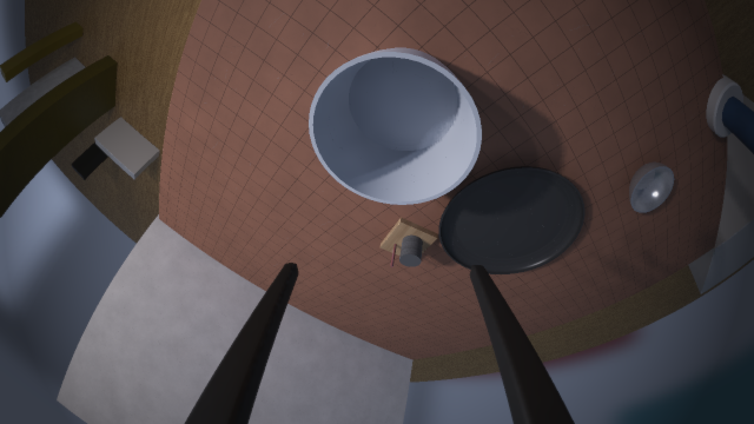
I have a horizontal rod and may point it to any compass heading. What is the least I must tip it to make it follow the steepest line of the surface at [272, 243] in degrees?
0
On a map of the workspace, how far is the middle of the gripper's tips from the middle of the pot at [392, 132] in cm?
1.9
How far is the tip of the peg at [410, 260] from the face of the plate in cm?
3.7
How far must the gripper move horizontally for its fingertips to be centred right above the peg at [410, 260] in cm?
23.4
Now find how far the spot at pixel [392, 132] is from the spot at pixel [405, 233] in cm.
17.1
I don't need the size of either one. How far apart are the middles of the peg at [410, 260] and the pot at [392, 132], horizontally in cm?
22.5
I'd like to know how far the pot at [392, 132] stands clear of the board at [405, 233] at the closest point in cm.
11.3
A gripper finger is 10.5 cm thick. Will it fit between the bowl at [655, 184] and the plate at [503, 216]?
no
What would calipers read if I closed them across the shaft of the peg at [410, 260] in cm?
3.3
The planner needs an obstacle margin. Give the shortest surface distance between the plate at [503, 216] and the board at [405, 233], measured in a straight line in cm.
0.8
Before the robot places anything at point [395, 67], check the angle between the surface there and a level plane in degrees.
0
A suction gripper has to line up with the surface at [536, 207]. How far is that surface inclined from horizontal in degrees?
0
